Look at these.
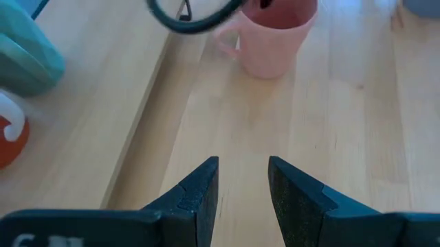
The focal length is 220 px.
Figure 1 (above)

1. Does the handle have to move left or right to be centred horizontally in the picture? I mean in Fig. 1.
right
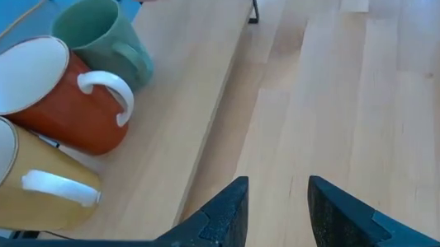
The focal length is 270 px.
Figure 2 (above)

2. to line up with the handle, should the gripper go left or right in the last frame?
left
